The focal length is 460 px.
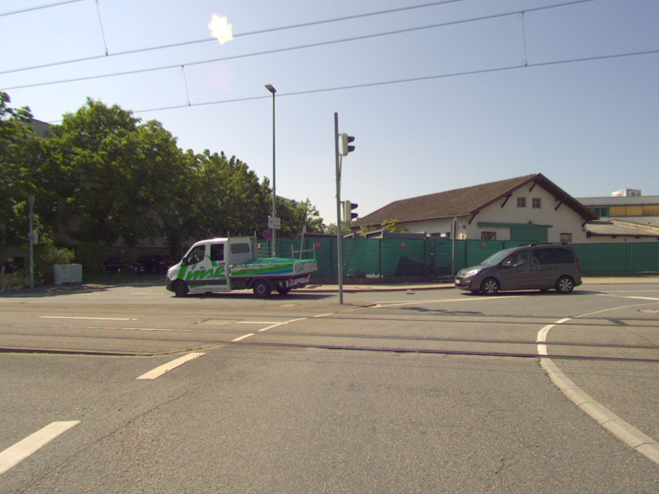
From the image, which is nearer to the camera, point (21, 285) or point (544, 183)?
point (21, 285)

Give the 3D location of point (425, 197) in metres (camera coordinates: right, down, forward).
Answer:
(10.44, -5.27, 49.88)

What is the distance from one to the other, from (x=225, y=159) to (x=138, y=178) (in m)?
19.4

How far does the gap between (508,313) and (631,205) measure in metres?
81.2

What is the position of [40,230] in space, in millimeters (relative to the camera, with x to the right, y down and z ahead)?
(-17655, -997, 28227)

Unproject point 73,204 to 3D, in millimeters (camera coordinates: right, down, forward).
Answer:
(-15913, -2543, 28769)

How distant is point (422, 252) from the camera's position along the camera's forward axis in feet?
74.4

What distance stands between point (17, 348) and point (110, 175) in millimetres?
23219

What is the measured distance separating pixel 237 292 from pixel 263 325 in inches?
308

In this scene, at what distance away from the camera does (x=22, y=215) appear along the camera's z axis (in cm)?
2914

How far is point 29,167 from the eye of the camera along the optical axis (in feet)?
103

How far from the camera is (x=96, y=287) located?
26078mm

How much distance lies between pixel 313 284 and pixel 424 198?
33478mm

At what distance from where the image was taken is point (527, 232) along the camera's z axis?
120 feet

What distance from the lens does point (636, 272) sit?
2457 centimetres

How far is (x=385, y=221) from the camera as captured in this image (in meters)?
43.3

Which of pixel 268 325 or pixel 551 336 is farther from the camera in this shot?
pixel 268 325

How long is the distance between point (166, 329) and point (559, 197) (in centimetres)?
3619

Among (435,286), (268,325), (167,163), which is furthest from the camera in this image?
(167,163)

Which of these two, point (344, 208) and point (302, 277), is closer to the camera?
point (344, 208)

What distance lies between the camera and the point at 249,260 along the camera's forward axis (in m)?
18.1

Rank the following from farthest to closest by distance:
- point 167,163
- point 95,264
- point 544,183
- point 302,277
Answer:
point 544,183, point 167,163, point 95,264, point 302,277

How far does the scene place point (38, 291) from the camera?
2398 centimetres
